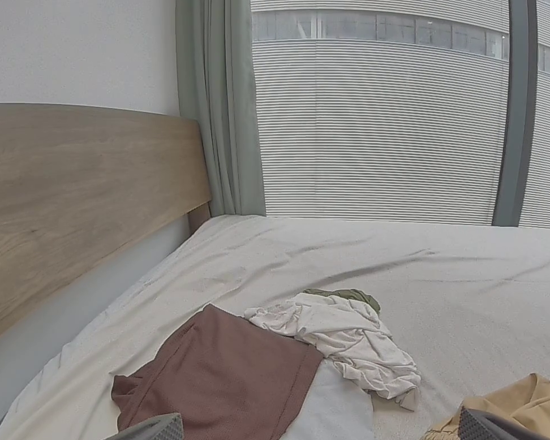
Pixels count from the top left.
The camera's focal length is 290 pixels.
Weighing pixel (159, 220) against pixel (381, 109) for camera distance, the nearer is pixel (159, 220).
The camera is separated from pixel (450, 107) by 132 cm.
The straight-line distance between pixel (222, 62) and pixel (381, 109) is 78 cm.
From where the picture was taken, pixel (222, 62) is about 126 cm away.
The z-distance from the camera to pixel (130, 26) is 91 cm.
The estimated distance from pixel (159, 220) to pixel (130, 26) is 70 cm.
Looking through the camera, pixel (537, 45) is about 105 cm away.
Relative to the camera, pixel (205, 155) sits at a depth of 141 cm.
